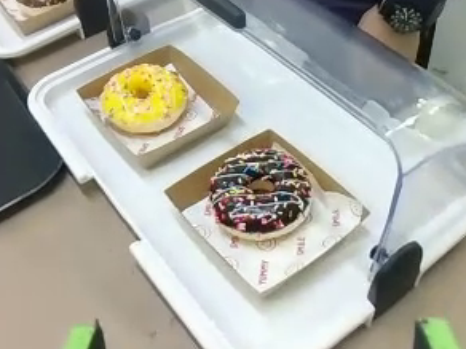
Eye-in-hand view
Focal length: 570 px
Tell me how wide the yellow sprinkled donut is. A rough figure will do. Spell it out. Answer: ninety-five millimetres
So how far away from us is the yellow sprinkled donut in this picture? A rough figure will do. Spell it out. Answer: six hundred forty-four millimetres
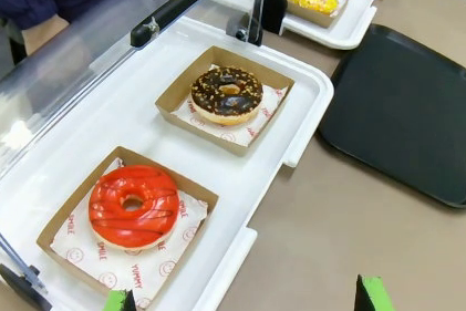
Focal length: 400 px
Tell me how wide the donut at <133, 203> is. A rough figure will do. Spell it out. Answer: ninety millimetres
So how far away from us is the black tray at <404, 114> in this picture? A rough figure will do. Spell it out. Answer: five hundred sixty-four millimetres
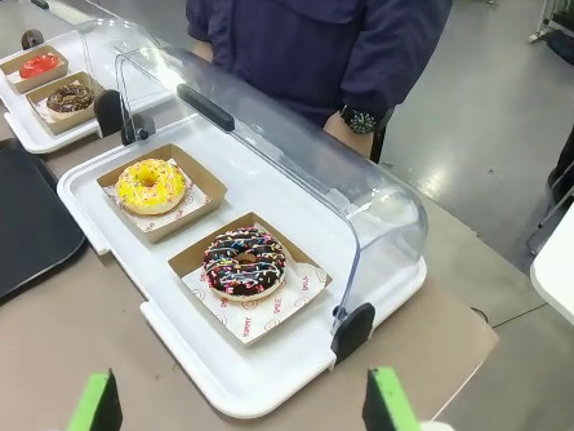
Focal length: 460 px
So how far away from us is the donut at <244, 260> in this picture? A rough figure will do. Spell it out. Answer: five hundred twenty-three millimetres
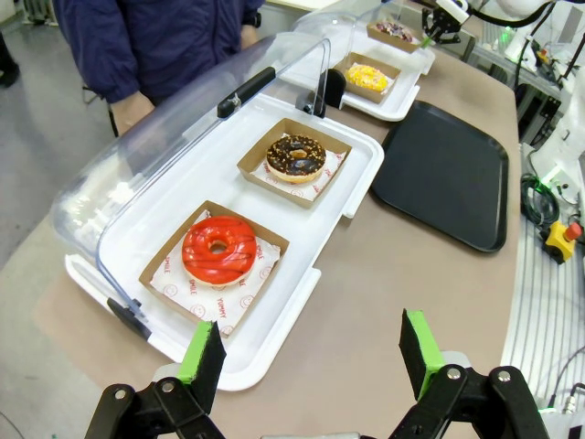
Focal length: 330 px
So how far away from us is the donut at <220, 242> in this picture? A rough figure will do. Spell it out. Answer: four hundred millimetres
